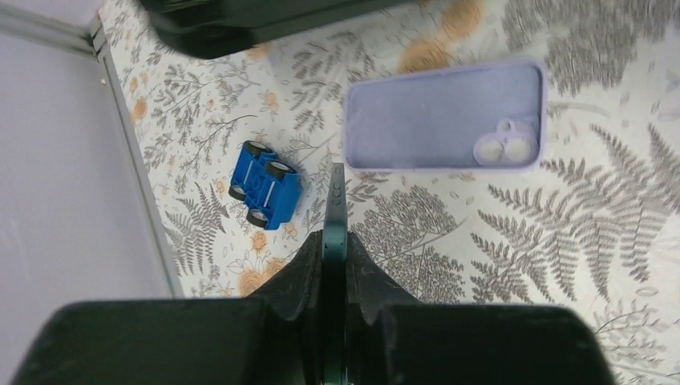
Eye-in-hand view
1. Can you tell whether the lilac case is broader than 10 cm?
no
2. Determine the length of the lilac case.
15.3 cm
